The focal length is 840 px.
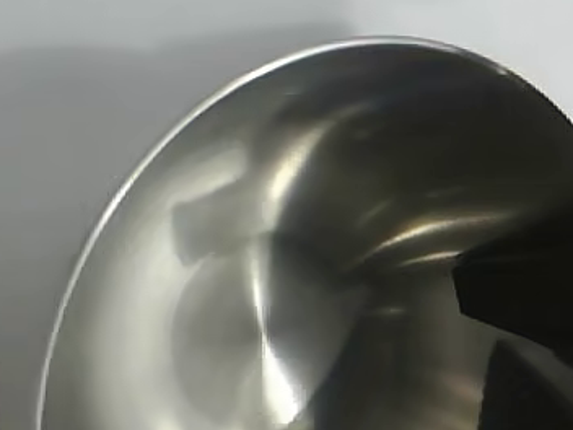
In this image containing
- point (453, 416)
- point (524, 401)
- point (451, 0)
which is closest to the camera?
point (524, 401)

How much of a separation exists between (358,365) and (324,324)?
20 mm

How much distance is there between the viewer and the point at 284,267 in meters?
0.317

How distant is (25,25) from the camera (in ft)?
1.022

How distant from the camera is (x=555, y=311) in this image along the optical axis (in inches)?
10.11

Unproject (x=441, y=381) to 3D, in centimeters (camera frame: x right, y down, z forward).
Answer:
(5.6, 6.0, 30.8)

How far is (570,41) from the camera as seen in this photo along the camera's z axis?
416mm

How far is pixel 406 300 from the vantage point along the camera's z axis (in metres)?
0.317

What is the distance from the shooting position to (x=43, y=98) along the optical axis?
1.028 feet

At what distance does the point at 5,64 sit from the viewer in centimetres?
30.8

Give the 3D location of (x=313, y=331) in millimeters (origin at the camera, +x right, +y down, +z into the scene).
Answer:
(10, 45, 324)

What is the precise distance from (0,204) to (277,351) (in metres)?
0.117

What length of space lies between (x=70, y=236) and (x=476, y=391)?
15.8cm

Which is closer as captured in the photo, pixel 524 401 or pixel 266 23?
pixel 524 401

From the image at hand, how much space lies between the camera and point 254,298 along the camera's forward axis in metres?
0.316

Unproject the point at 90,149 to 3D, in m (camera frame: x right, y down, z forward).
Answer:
(-0.075, -0.025, 0.320)

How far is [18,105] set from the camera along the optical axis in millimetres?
310

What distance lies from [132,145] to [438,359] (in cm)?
14.1

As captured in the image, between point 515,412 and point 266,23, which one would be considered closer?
point 515,412

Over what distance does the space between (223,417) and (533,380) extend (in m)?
0.216

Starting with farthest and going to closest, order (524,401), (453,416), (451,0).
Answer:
(451,0) → (453,416) → (524,401)

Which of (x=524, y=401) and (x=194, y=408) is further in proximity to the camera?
(x=194, y=408)

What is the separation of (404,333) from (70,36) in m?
0.169
